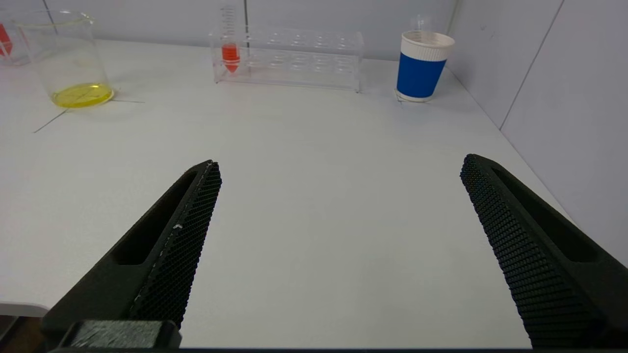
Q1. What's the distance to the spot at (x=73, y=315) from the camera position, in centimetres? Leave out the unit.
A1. 6.5

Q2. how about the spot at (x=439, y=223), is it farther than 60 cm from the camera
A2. Nope.

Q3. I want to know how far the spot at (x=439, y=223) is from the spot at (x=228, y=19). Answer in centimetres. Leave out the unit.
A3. 55.2

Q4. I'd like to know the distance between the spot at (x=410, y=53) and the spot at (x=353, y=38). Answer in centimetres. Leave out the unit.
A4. 22.6

